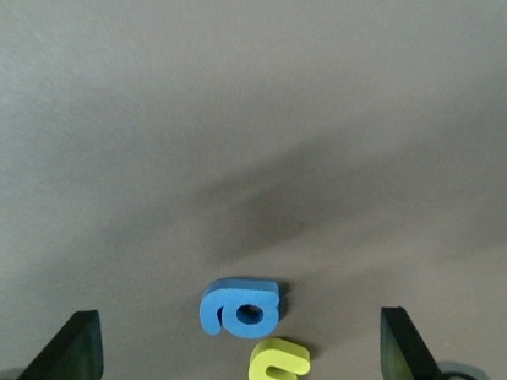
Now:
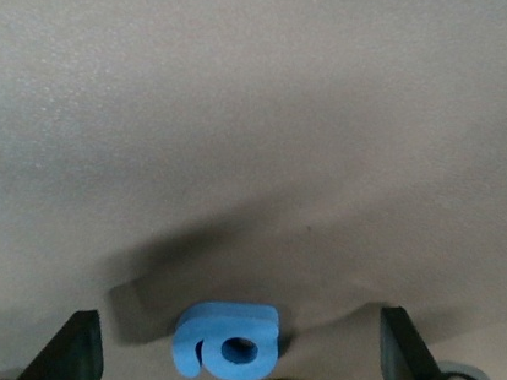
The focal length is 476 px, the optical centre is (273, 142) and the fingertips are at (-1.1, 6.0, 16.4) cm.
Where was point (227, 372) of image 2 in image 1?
[240, 330]
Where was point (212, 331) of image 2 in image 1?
[229, 300]
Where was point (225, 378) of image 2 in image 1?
[240, 335]
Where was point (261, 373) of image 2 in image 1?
[266, 331]
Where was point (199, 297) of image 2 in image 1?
[212, 266]
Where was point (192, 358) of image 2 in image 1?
[214, 320]
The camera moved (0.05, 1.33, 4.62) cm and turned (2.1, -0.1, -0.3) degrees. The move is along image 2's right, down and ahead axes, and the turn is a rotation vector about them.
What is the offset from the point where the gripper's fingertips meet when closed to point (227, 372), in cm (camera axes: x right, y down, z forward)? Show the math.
Same point in image 1: (240, 330)
Lens distortion: small
Corrected for the turn = (240, 330) rotated by (-2.1, 0.1, 0.3) degrees = (239, 350)
Disparity in y = 350 - 372 = -22 px
Pixels from centre = 350 - 142 = 208 px
Depth = (focal length * move down - pixels from centre * move ahead) / disparity = (476 * 1.33 - 208 * 4.62) / (-22) = (633.08 - 960.96) / (-22) = -327.88 / (-22) = 14.9 cm
Right of the camera = (x - centre x) * depth / focal length = (227 - 273) * 14.9 / 476 = -1.4 cm
Down from the camera = (y - centre y) * depth / focal length = (372 - 142) * 14.9 / 476 = 7.2 cm
From the fingertips = (right, down, depth) - fingertips = (-1.4, 7.2, 14.9) - (-1.1, 6.0, 16.4) = (-0.3, 1.2, -1.5) cm
Between the fingers? maybe
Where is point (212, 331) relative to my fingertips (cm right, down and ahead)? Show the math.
Same point in image 1: (229, 300)
Lens distortion: small
Corrected for the turn = (229, 300) rotated by (-2.1, 0.1, 0.3) degrees = (228, 319)
Disparity in x = 228 - 212 = 16 px
Pixels from centre = 228 - 273 = -45 px
Depth = (focal length * move right - pixels from centre * move ahead) / disparity = (476 * 0.05 - (-45) * 4.62) / 16 = (23.8 - (-207.9)) / 16 = 231.7 / 16 = 14.5 cm
Right of the camera = (x - centre x) * depth / focal length = (212 - 273) * 14.5 / 476 = -1.9 cm
Down from the camera = (y - centre y) * depth / focal length = (331 - 142) * 14.5 / 476 = 5.8 cm
From the fingertips = (right, down, depth) - fingertips = (-1.9, 5.8, 14.5) - (-1.1, 6.0, 16.4) = (-0.8, -0.2, -1.9) cm
Between the fingers? yes
